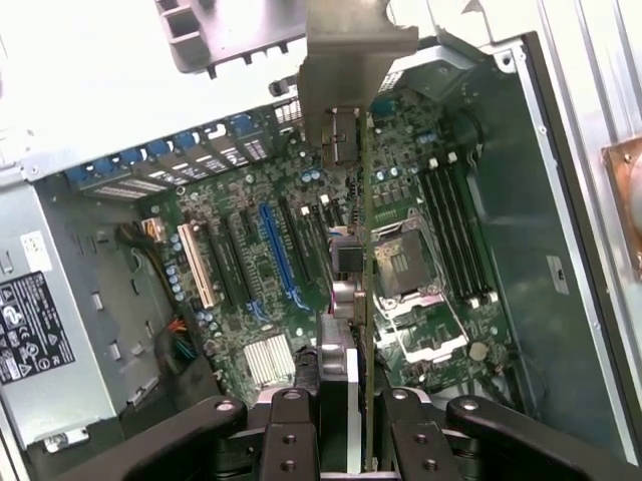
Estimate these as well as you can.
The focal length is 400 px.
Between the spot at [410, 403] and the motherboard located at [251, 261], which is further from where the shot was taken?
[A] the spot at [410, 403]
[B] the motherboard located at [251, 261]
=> B
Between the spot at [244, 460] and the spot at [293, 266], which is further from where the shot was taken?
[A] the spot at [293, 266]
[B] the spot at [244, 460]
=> A
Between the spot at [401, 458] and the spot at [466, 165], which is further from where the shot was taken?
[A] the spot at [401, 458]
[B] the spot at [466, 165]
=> B
